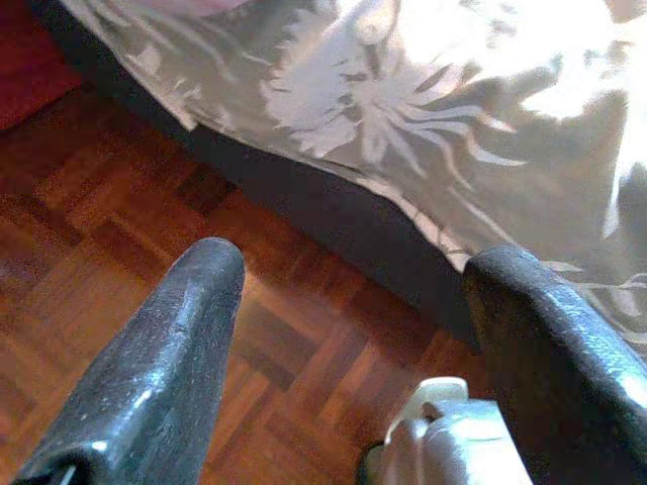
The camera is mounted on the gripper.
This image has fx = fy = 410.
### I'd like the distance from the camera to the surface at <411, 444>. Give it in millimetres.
roughly 230 mm

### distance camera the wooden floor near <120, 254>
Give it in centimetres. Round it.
roughly 61 cm

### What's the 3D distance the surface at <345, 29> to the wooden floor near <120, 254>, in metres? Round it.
roughly 0.51 m

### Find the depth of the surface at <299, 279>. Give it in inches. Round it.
roughly 24 in

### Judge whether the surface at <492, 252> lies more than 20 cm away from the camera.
no

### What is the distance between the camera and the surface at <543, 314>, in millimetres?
roughly 69 mm

